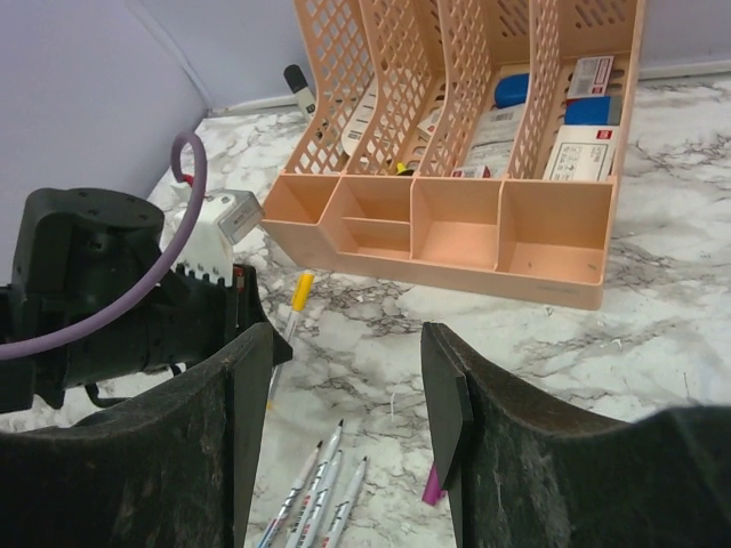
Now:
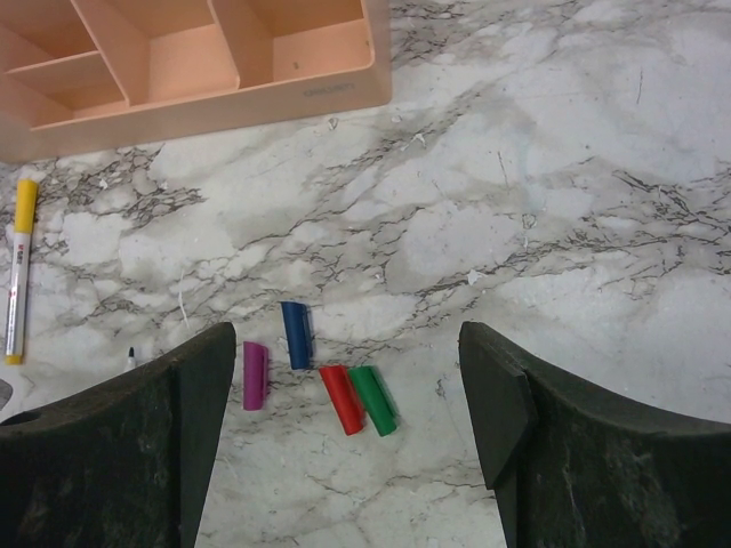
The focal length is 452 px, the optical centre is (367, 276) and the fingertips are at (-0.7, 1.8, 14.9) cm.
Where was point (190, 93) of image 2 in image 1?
[452, 261]
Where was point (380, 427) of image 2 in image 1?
out of view
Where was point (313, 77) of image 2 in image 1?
[552, 279]
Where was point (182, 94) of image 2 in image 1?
[446, 260]
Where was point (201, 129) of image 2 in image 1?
[447, 285]
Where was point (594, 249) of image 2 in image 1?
out of view
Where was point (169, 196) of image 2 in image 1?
[407, 322]
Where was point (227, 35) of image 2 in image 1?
[500, 235]
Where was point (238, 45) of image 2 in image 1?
[503, 244]
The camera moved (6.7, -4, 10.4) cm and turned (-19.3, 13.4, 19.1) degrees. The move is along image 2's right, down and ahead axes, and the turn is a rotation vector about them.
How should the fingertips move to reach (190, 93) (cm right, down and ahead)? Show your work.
Match in image 1: (452, 261)
Lens distortion: small
Without the rotation = (452, 261) rotated by (19.3, -13.4, -19.1) degrees = (312, 93)
Parallax in x = 312 − 190 = 122 px
Pixels from centre = 312 − 367 = -55 px
Depth = (focal length × move right − pixels from centre × move ahead) ÷ parallax = (452 × 6.7 − (-55) × 10.4) ÷ 122 = (3028.4 − (-572)) ÷ 122 = 3600.4 ÷ 122 = 29.5 cm
Right of the camera ≈ -11.7 cm
Down from the camera ≈ -12.1 cm
Offset = (right, down, depth) − fingertips = (-11.7, -12.1, 29.5) − (-0.7, 1.8, 14.9) = (-11.0, -13.9, 14.6) cm
Would the fingertips close on that exact spot? no
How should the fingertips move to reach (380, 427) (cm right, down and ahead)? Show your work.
Match in image 1: out of view, so can't triangulate
Depth ≈ 25.0 cm
Right of the camera = (x − centre x) × depth ÷ focal length = (380 − 367) × 25.0 ÷ 452 = 0.7 cm
Down from the camera = (y − centre y) × depth ÷ focal length = (427 − 276) × 25.0 ÷ 452 = 8.4 cm
Offset = (right, down, depth) − fingertips = (0.7, 8.4, 25.0) − (-0.7, 1.8, 14.9) = (1.4, 6.6, 10.1) cm
Would the fingertips close on that exact spot? no
